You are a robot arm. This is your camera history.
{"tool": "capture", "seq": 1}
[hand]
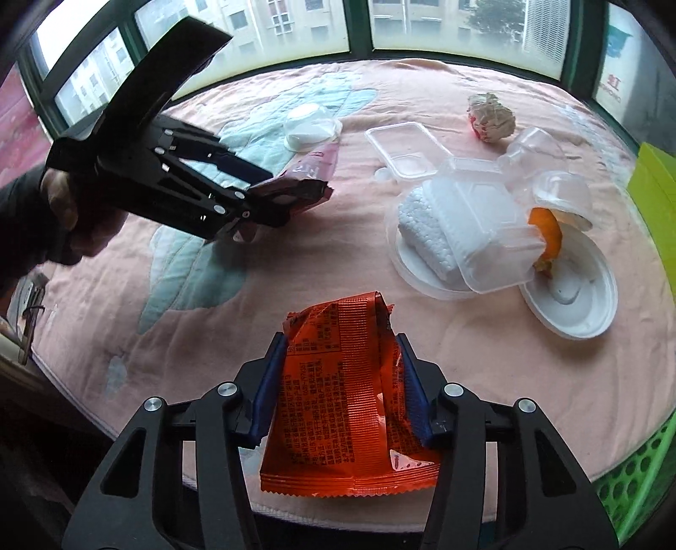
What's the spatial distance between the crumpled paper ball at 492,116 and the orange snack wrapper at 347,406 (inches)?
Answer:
Approximately 11.4 inches.
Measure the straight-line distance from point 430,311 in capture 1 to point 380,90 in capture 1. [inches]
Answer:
Approximately 14.5 inches.
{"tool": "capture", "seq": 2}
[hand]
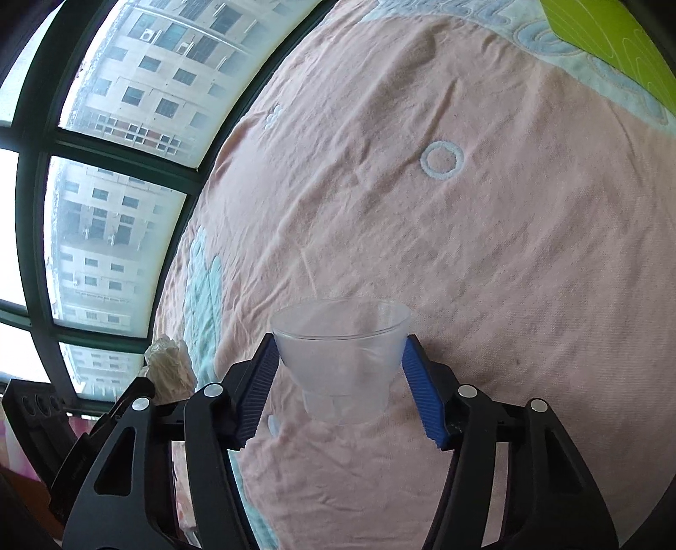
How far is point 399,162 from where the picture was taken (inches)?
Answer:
Approximately 6.1 inches.
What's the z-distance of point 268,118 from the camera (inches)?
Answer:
Approximately 12.6 inches.
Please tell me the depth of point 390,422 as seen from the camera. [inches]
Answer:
Approximately 5.0 inches.
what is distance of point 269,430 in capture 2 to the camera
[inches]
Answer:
Approximately 8.0 inches.
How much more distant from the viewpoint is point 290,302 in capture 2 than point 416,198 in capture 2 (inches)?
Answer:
Approximately 2.5 inches.
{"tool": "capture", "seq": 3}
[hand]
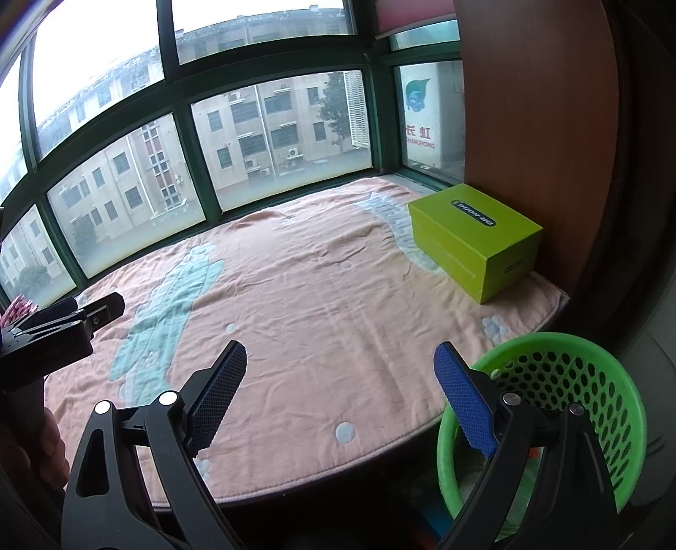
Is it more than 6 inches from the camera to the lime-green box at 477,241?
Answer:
Yep.
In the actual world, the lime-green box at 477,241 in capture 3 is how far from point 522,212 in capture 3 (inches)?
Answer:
Approximately 5.8 inches.
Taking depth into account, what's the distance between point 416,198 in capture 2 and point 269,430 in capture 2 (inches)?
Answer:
Approximately 8.9 inches.
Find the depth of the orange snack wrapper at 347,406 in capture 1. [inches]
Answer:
Approximately 3.6 inches.
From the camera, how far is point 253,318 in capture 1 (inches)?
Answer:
Approximately 6.6 inches.
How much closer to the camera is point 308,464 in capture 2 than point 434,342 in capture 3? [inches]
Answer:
6.0 inches.
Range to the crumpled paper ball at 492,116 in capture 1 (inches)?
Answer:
Approximately 7.9 inches.
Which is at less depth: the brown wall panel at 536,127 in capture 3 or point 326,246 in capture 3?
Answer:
The brown wall panel at 536,127 in capture 3.
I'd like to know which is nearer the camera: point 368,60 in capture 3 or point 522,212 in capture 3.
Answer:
Point 522,212 in capture 3.
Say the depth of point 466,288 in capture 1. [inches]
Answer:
Approximately 5.7 inches.
